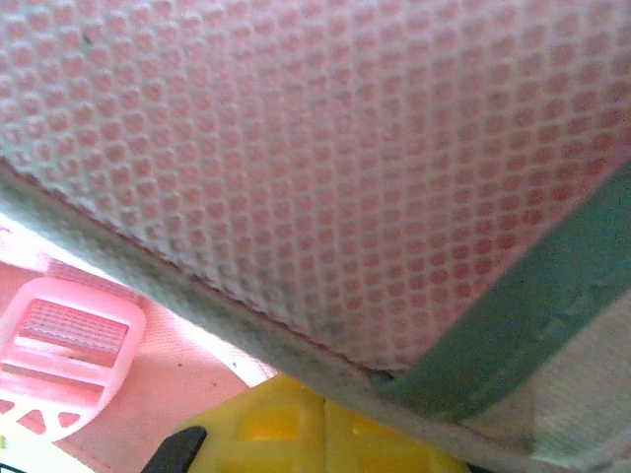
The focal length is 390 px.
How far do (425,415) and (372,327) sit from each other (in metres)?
0.017

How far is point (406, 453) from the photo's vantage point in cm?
5.7

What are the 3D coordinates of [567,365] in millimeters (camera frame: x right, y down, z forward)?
(41, 20, 62)

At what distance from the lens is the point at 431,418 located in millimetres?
63

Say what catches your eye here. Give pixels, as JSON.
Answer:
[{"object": "pink buckle", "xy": [64, 340]}]

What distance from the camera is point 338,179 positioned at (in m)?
0.065

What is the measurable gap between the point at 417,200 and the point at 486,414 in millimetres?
37

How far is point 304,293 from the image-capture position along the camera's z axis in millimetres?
70

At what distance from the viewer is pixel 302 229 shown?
6.8 cm

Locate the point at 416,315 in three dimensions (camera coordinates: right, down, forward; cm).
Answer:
(1.8, 1.3, 6.9)

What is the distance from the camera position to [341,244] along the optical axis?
2.70 inches

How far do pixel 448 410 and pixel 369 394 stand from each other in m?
0.013

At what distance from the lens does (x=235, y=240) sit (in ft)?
0.227

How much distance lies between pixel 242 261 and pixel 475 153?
0.043m

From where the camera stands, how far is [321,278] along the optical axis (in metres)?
0.070
